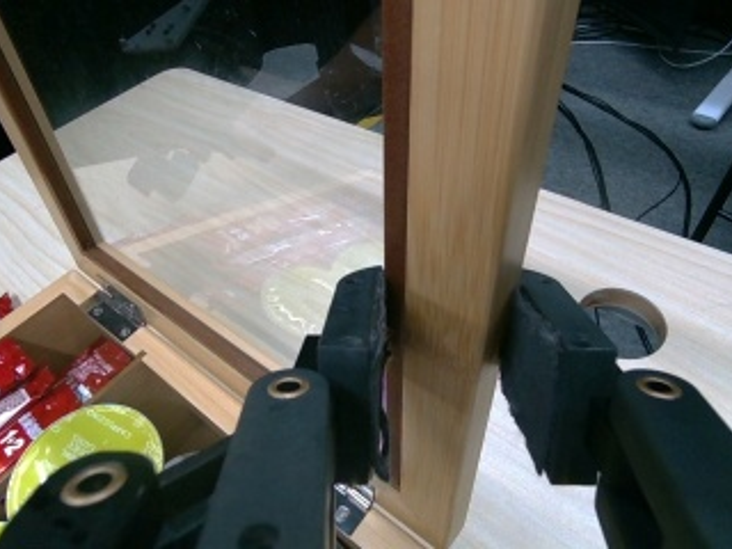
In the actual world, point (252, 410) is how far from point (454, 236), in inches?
1.6 inches
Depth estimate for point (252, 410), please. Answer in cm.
6.6 centimetres
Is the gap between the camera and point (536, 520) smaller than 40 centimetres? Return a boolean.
true
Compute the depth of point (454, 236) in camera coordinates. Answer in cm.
8.0 centimetres
